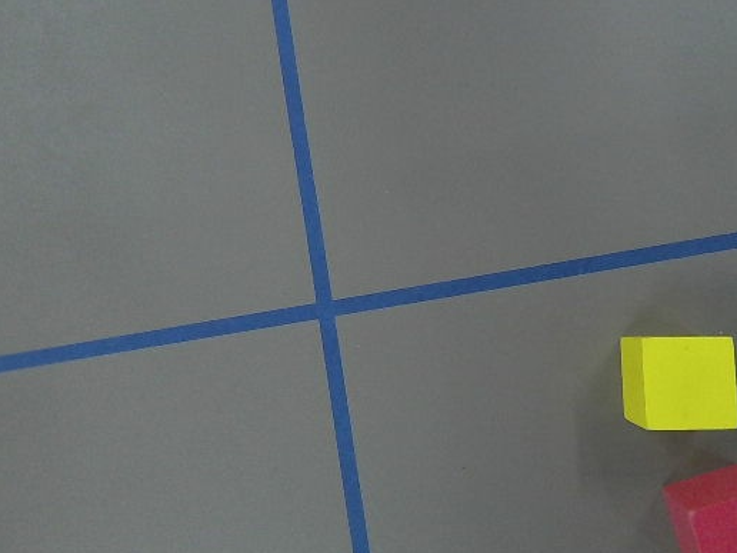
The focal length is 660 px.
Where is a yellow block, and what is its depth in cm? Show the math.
Location: (677, 377)
Opposite edges: (679, 337), (679, 429)
Span in pixels = 429 − 337 = 92 px
True span ≈ 4.8 cm
Distance from the camera = focal length × true span / span in pixels = 660 × 4.8 / 92 = 34.4 cm
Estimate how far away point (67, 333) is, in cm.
41.6
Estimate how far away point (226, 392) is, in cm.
41.1
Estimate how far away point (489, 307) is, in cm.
41.2
